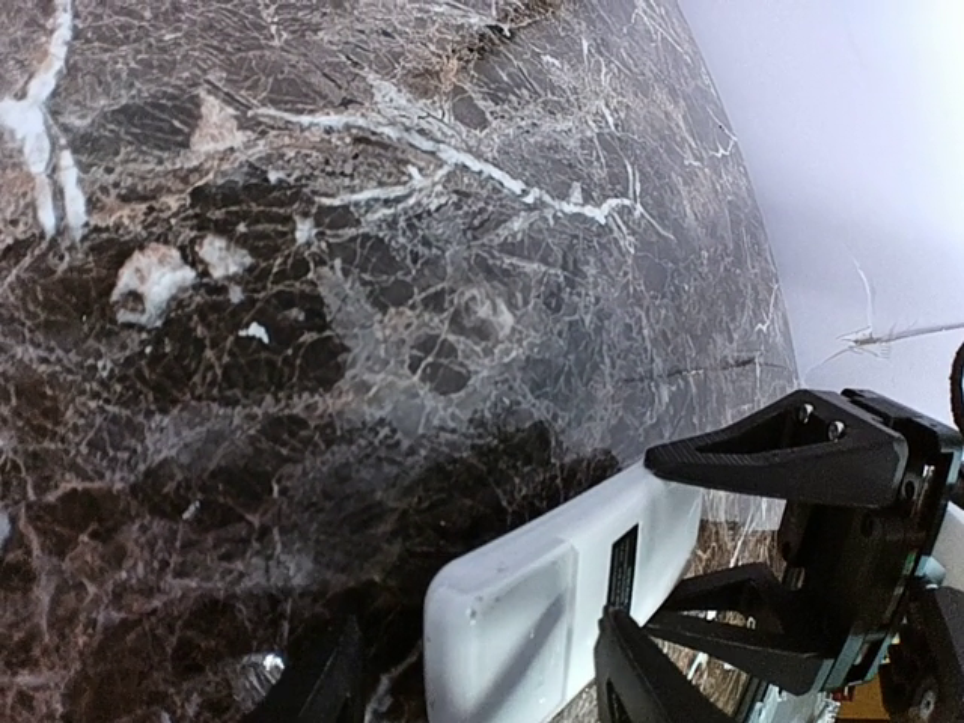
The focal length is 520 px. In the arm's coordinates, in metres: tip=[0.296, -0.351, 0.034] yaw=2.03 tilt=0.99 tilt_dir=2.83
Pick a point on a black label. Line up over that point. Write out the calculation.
Black label: at (624, 549)
Where the gripper would land: (481, 637)
Error right in the picture ≈ 0.050 m
Error up in the picture ≈ 0.012 m
Picture right, in the arm's axes = (cos(yaw), sin(yaw)) = (cos(2.03), sin(2.03)) = (-0.443, 0.896)
Picture up, in the arm's axes = (-sin(yaw), cos(yaw)) = (-0.896, -0.443)
Move = error right * picture right + error up * picture up = 0.050 * (-0.443, 0.896) + 0.012 * (-0.896, -0.443) = (-0.033, 0.039) m
Target = tip + move = (0.296, -0.351) + (-0.033, 0.039) = (0.263, -0.312) m
Distance to move = sqrt((-0.033)^2 + 0.039^2) = 0.051 m
Lined up before moving (within 0.02 m)? 0.051 >= 0.02, so no
